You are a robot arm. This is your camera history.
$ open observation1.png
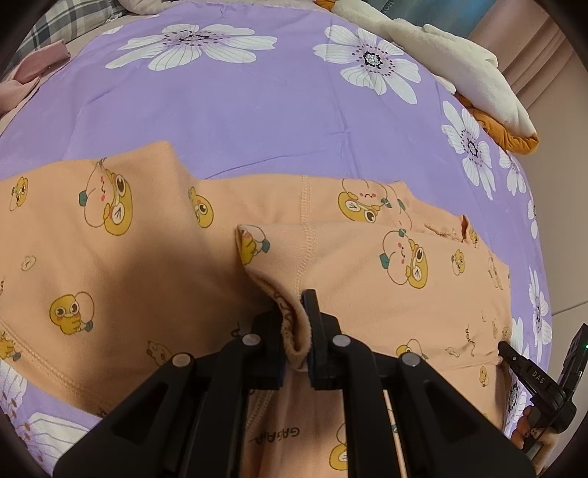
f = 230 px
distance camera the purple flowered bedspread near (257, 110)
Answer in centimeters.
16.8
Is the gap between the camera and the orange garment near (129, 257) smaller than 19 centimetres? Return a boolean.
True
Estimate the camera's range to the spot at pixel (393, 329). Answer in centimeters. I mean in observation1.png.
12.0
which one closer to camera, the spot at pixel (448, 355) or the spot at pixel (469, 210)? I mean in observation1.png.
spot at pixel (448, 355)
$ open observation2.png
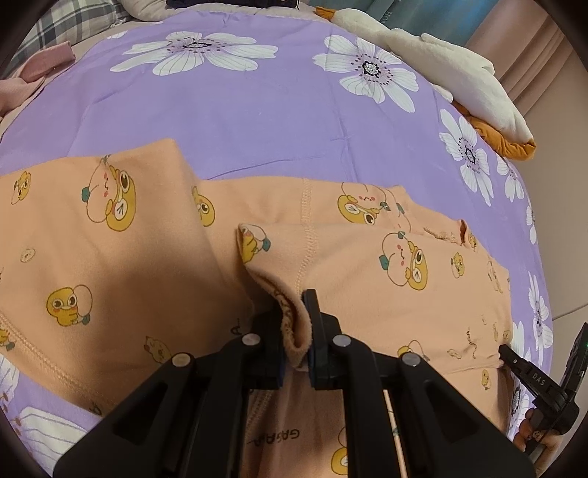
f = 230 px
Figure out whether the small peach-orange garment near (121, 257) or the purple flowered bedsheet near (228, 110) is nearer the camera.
small peach-orange garment
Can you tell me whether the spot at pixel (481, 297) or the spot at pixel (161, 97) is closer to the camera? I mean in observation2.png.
spot at pixel (161, 97)
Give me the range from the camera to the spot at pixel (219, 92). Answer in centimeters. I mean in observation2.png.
17.6
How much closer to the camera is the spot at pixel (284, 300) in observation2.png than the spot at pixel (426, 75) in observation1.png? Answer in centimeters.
25.1
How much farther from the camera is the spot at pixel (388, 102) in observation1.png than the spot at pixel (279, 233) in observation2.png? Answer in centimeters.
17.8
